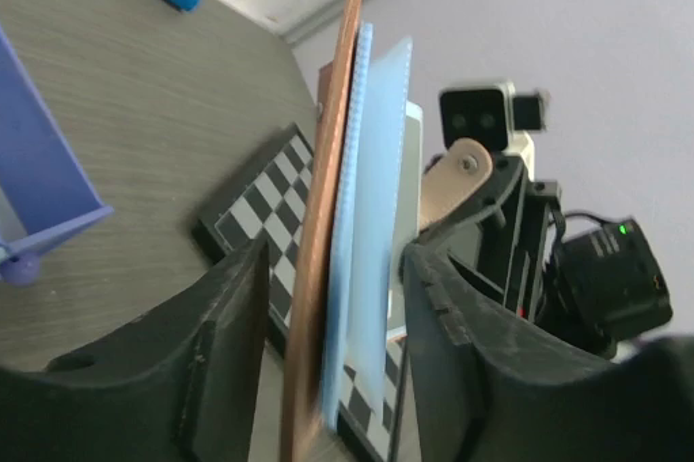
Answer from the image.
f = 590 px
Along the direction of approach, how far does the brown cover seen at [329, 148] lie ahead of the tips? 0.3in
